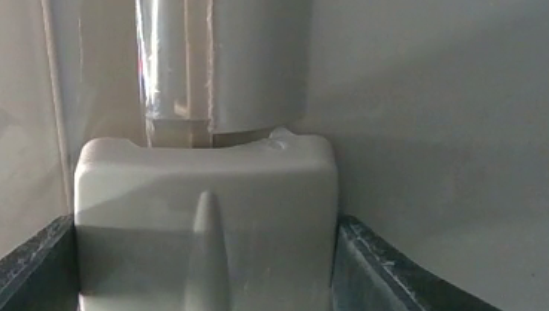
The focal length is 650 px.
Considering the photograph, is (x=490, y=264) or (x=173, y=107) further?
(x=490, y=264)

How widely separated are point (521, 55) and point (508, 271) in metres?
0.055

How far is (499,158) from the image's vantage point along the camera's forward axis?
0.141 meters

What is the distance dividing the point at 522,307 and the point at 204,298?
0.272ft

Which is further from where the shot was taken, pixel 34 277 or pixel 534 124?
pixel 534 124

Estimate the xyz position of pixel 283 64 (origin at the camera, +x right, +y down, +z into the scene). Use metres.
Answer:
(0.001, -0.017, 0.122)

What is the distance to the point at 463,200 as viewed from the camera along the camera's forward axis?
5.72 inches

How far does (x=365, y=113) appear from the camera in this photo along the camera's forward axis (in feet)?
0.431

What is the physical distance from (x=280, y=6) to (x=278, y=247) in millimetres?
48

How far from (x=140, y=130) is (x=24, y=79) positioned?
0.030 meters

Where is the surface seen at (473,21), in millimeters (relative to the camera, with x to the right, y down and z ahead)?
(37, -25, 125)

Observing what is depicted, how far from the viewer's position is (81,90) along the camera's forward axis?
0.133 m

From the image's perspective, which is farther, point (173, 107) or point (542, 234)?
point (542, 234)

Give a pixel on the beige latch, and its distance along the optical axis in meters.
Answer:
[206,301], 0.135 meters

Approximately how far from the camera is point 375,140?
13.5cm

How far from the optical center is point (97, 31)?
12.5cm

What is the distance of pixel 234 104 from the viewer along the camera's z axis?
0.124 meters

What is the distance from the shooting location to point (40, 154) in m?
0.143
